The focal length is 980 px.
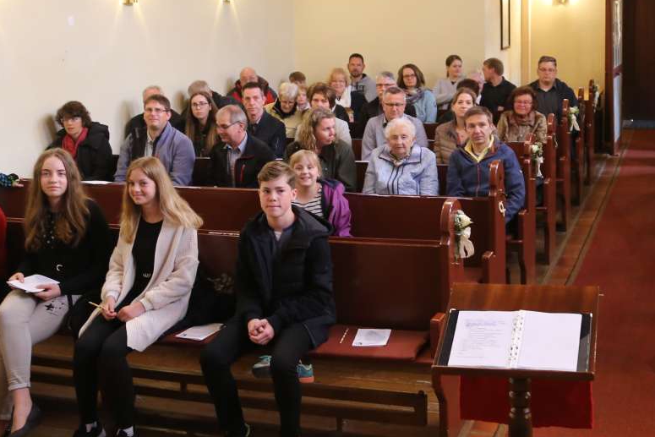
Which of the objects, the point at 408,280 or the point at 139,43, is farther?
the point at 139,43

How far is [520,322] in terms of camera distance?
247cm

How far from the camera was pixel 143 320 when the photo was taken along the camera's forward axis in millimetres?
4590

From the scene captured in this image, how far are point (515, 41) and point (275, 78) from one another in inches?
140

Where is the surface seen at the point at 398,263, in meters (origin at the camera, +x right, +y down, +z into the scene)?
(0.33, 0.21, 4.55)

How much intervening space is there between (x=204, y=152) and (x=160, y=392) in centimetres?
296

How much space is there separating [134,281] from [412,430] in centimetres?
147

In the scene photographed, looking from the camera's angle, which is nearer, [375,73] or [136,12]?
[136,12]

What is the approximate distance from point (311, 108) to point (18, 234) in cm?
270

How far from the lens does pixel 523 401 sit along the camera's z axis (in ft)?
7.65

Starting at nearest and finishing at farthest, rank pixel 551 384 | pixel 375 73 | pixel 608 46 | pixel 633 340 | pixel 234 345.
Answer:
1. pixel 551 384
2. pixel 234 345
3. pixel 633 340
4. pixel 375 73
5. pixel 608 46

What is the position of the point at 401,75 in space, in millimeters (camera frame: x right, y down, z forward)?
(727, -1418, 9683)

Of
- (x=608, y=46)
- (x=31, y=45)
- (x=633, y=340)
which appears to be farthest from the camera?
(x=608, y=46)

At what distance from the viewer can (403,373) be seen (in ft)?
14.5

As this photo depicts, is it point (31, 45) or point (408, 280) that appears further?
point (31, 45)

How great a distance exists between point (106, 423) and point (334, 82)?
4.89 meters

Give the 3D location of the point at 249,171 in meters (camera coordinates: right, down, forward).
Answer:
(-0.48, -0.30, 6.32)

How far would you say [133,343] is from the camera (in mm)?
4534

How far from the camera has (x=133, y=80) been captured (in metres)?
8.49

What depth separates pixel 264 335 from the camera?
4350 millimetres

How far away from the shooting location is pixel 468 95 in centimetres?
683

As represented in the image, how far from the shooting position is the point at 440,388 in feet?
13.8

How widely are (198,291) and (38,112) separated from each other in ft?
10.4
